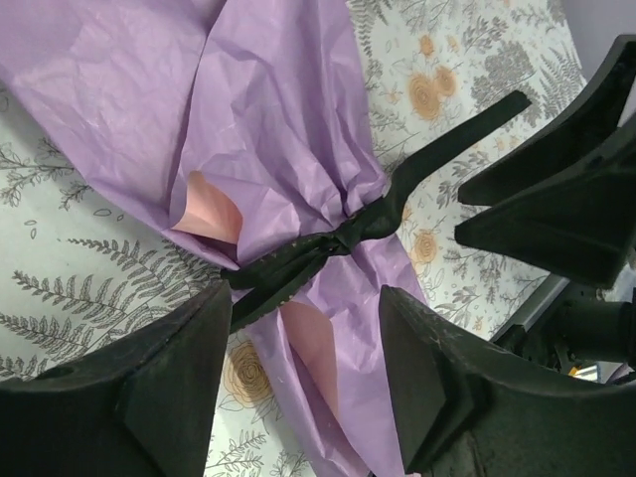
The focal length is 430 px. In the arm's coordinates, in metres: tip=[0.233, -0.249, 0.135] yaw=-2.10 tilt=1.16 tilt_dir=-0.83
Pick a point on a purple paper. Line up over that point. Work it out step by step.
Purple paper: at (178, 88)
Spot straight below the gripper: (187, 309)
Gap right in the picture ≈ -0.025 m
Gap up in the picture ≈ 0.114 m
Picture right, in the arm's axes = (cos(yaw), sin(yaw)) = (cos(-2.10), sin(-2.10)) = (-0.505, -0.863)
Picture up, in the arm's axes = (-sin(yaw), cos(yaw)) = (0.863, -0.505)
Move = gap right * picture right + gap up * picture up = -0.025 * (-0.505, -0.863) + 0.114 * (0.863, -0.505) = (0.111, -0.036) m
Goal = tip + move = (0.233, -0.249) + (0.111, -0.036) = (0.344, -0.285) m
Distance to move = sqrt(0.111^2 + (-0.036)^2) = 0.117 m
Lined up before the move (within 0.02 m)? 0.117 >= 0.02, so no
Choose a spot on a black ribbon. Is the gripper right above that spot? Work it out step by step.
Black ribbon: at (275, 275)
Spot straight below the gripper: (187, 309)
Gap right in the picture ≈ 0.024 m
Gap up in the picture ≈ 0.015 m
Picture right, in the arm's axes = (cos(yaw), sin(yaw)) = (cos(-2.10), sin(-2.10)) = (-0.505, -0.863)
Picture up, in the arm's axes = (-sin(yaw), cos(yaw)) = (0.863, -0.505)
Move = gap right * picture right + gap up * picture up = 0.024 * (-0.505, -0.863) + 0.015 * (0.863, -0.505) = (0.001, -0.028) m
Goal = tip + move = (0.233, -0.249) + (0.001, -0.028) = (0.234, -0.277) m
Distance to move = sqrt(0.001^2 + (-0.028)^2) = 0.028 m
Lined up (within 0.02 m)? 0.028 >= 0.02, so no
